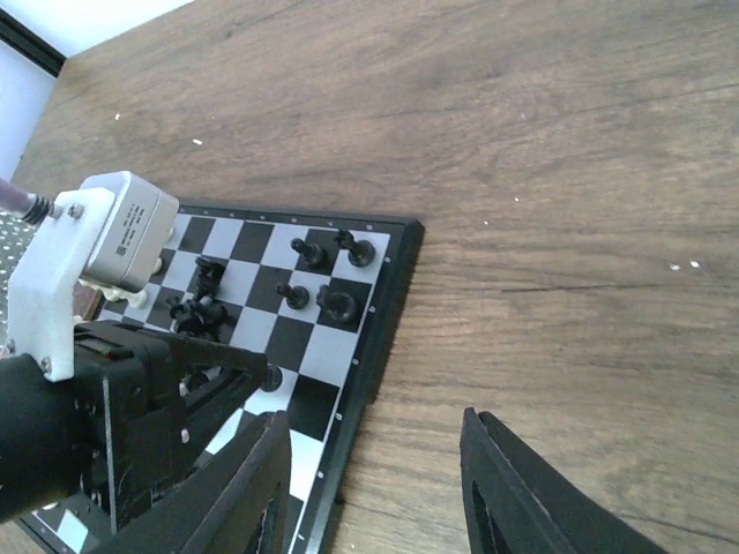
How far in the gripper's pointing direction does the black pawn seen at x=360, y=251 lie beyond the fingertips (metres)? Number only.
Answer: 0.181
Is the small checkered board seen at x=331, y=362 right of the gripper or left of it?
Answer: left
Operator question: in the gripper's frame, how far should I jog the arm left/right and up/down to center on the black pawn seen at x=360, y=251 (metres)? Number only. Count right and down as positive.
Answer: -0.008, 0.030
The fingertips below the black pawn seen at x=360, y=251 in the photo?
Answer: yes
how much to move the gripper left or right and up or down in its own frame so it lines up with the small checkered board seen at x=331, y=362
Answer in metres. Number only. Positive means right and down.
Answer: -0.024, 0.087
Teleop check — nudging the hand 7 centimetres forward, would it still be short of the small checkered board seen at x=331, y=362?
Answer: yes
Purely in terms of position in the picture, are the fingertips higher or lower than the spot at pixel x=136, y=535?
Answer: higher
